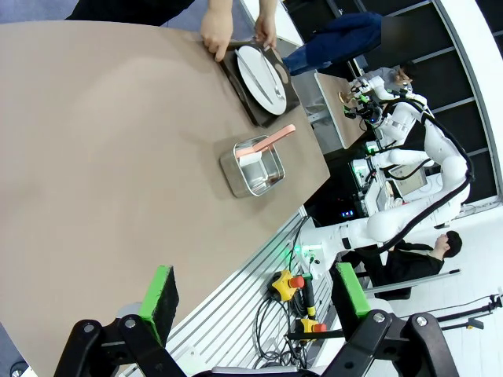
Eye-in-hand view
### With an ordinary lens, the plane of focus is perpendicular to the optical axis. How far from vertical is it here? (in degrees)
35°

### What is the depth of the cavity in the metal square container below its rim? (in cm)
5 cm

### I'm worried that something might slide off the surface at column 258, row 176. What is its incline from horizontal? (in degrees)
3°

